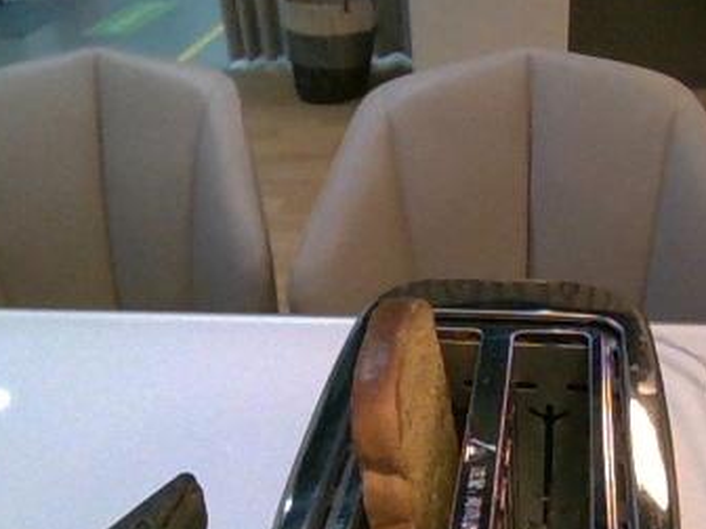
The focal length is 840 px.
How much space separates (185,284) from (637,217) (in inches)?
20.50

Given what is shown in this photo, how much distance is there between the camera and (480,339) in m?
0.411

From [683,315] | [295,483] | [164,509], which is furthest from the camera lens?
[683,315]

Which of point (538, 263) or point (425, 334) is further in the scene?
point (538, 263)

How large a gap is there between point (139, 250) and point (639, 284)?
0.581 m

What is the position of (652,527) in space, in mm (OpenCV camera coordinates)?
(109, 96, 287)

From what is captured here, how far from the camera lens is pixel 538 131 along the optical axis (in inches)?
35.91

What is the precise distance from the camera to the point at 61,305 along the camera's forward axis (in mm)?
1076

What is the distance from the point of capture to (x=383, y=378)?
318 millimetres

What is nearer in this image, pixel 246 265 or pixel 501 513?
pixel 501 513

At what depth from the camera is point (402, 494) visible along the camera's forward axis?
312 mm

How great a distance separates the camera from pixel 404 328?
34.4 centimetres

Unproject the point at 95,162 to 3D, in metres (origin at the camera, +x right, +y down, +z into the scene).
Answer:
(-0.294, -0.116, 1.035)

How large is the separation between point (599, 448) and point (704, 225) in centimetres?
55.9

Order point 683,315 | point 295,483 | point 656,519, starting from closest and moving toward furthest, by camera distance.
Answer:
point 656,519 < point 295,483 < point 683,315

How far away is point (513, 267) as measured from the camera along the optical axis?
942mm

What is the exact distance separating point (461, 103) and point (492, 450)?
2.040 feet

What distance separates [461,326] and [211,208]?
0.578 m

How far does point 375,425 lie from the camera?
0.310 meters

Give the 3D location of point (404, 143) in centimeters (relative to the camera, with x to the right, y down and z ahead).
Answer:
(5.7, -12.8, 90.3)

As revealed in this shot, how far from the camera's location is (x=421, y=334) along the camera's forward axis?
1.188 feet

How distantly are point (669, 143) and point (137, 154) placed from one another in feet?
1.945

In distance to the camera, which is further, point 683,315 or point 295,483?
point 683,315
